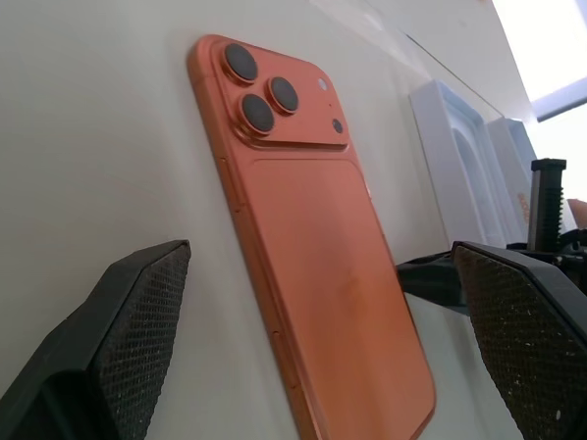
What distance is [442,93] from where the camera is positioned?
281mm

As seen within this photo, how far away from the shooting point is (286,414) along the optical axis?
0.115 metres

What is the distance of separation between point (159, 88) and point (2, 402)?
0.095 meters

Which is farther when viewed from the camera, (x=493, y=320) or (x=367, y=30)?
(x=367, y=30)

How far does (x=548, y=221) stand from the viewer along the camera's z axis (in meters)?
0.197

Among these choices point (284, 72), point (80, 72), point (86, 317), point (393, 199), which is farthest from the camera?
point (393, 199)

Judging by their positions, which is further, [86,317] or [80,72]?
[80,72]

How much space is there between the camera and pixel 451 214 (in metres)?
0.260

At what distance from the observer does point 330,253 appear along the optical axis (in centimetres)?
14.1

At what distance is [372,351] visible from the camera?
142 millimetres

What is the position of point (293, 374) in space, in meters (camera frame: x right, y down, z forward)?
(0.000, 0.046, 0.114)

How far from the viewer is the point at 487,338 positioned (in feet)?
0.278

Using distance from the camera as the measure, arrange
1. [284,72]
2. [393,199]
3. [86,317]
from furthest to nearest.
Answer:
[393,199] > [284,72] > [86,317]

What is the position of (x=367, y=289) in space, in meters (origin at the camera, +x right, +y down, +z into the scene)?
(0.029, 0.028, 0.153)

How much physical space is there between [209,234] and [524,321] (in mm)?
82

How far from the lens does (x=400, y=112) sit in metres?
0.267

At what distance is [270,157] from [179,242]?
4.8cm

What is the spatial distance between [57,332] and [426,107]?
0.273 m

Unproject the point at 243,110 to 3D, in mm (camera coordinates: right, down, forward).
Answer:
(-16, -36, 125)

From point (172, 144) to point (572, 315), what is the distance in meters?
0.106

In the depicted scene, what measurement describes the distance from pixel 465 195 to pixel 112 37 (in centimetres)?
22.2

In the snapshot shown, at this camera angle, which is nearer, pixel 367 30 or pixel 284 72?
pixel 284 72

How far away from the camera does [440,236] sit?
0.829 feet
